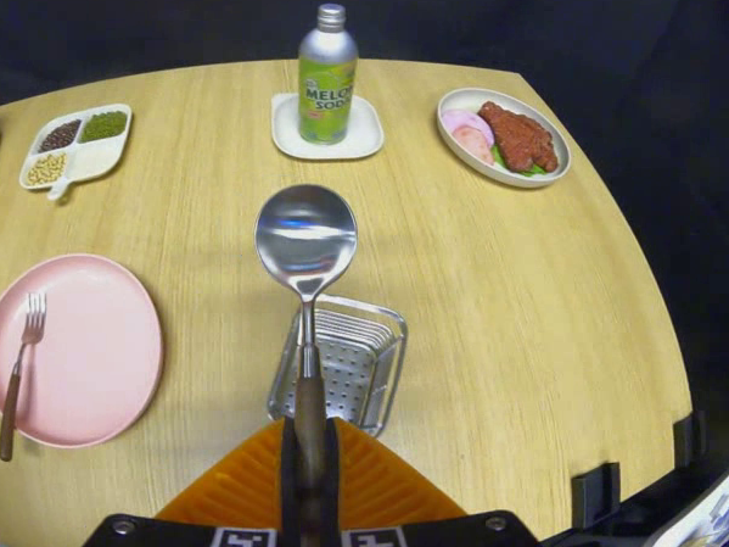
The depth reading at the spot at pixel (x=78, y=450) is 25.8 cm.
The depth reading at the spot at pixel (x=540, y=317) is 38.5 cm.
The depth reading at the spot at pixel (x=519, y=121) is 48.9 cm.
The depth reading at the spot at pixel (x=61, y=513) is 22.1 cm.
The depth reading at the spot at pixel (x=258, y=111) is 48.6 cm.
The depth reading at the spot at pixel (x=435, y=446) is 31.7 cm.
